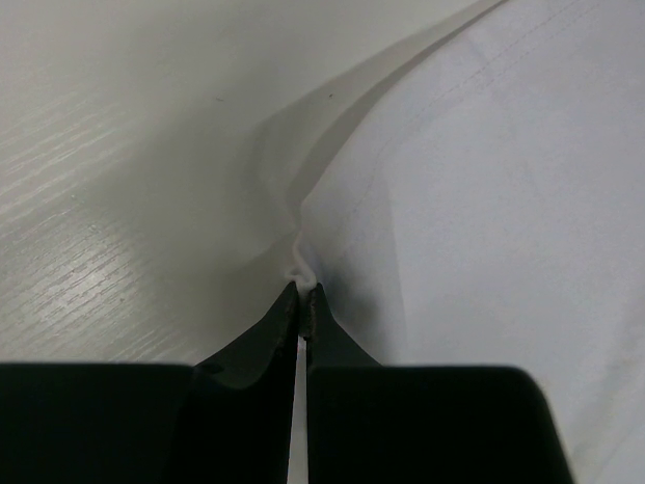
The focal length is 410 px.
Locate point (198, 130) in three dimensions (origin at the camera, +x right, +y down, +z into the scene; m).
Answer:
(-0.040, -0.036, 0.133)

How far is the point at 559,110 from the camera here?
0.552ft

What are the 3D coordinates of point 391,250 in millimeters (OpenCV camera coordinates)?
(27, 3, 160)

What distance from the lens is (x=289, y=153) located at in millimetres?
142

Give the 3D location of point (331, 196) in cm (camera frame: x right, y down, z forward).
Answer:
(0.3, -1.6, 14.9)

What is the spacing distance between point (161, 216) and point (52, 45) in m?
0.058

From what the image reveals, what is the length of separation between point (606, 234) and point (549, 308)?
0.044 m

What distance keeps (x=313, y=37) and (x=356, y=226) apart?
0.067 metres

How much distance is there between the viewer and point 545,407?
33 millimetres

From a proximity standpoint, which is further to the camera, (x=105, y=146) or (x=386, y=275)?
(x=386, y=275)

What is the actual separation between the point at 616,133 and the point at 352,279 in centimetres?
13.5

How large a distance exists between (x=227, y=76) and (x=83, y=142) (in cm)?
4.9

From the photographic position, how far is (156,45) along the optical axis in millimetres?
125

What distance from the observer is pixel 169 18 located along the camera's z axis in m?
0.124

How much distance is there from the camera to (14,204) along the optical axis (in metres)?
0.122

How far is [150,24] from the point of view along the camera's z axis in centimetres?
12.3

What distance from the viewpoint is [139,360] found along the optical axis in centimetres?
14.2

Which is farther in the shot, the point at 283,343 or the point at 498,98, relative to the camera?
the point at 498,98

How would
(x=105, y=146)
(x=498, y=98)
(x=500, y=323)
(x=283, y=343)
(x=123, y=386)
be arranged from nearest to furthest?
(x=123, y=386) < (x=283, y=343) < (x=105, y=146) < (x=498, y=98) < (x=500, y=323)

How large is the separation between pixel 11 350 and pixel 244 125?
4.16 inches

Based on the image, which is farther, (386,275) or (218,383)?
(386,275)

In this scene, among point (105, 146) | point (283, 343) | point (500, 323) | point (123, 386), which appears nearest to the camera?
point (123, 386)

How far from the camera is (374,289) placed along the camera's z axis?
0.529 ft
